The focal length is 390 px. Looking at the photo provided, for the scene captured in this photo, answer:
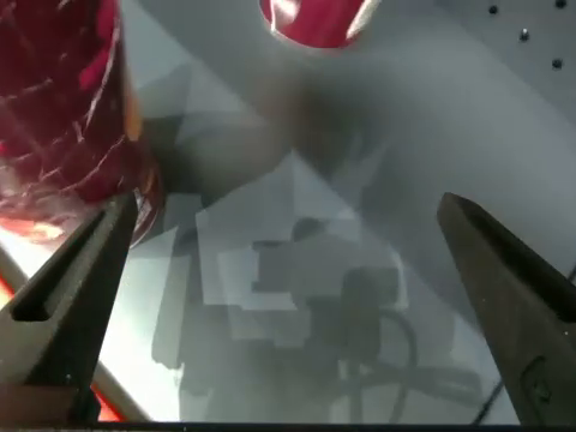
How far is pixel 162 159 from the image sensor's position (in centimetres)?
20.3

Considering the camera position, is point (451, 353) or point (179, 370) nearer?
point (179, 370)

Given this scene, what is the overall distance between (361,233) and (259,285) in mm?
63

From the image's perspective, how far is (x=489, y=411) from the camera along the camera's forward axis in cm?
19.7

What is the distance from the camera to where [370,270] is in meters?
0.21

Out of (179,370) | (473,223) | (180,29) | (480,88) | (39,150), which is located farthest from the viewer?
(480,88)

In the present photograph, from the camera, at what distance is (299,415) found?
0.18 meters

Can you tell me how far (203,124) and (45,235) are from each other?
0.12m

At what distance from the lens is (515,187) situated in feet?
0.83

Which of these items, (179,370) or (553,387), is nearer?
(553,387)

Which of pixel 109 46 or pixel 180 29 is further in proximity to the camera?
pixel 180 29

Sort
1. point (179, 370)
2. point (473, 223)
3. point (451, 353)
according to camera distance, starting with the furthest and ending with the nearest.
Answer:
point (451, 353)
point (179, 370)
point (473, 223)

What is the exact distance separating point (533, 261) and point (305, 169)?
14.0 cm

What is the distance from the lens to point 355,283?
203mm

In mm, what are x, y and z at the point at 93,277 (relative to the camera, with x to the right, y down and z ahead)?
(-43, 14, 85)

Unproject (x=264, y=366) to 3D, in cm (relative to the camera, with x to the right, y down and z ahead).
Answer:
(-1.1, 6.8, 17.9)

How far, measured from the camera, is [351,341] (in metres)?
0.19

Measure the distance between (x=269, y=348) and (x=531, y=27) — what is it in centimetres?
26.8

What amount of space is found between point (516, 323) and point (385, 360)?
4.56 inches

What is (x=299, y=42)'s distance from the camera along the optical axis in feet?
0.78

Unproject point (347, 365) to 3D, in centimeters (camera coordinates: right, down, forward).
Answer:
(2.8, 7.1, 18.8)

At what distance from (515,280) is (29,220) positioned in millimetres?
119

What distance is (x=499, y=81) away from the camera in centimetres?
28.5
